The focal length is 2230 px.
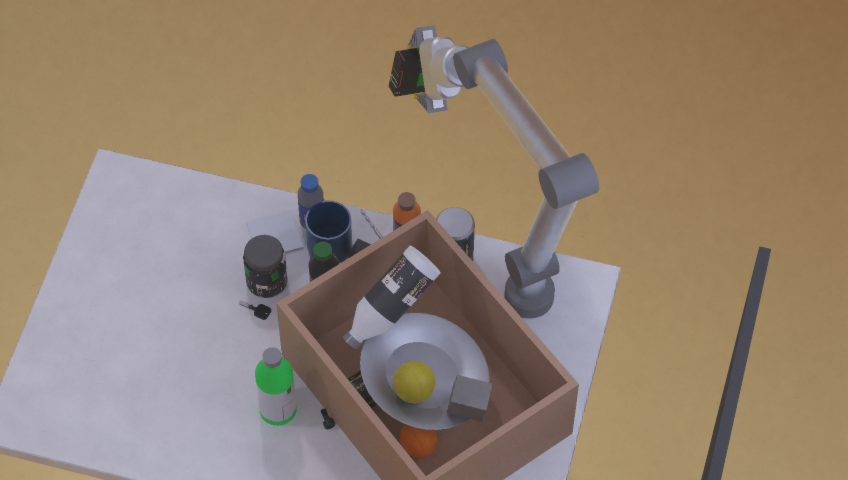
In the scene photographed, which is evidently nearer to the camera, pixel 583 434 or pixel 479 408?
pixel 479 408

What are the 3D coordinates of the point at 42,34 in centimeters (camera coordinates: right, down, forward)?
(-87.0, -46.9, 509.4)

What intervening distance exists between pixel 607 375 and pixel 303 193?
1.112m

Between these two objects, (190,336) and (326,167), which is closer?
(190,336)

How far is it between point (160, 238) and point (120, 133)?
1.167 m

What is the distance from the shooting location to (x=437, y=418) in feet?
11.607

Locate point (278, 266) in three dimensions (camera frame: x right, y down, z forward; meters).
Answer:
(-0.241, 0.044, 3.702)

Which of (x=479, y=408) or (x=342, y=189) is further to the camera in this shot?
(x=342, y=189)

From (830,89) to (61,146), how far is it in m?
1.722

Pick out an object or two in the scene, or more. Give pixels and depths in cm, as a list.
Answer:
- block [469,398]: 351.0 cm
- jar [265,266]: 368.3 cm

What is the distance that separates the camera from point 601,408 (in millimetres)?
4593

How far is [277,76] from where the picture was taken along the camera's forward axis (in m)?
5.034

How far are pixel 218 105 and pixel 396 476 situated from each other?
168.7 centimetres

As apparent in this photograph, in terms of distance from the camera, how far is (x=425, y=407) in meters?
3.553

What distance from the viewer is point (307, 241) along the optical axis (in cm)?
378.7

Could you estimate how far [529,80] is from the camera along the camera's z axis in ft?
16.506

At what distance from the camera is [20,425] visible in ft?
11.939

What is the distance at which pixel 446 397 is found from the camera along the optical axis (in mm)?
3573
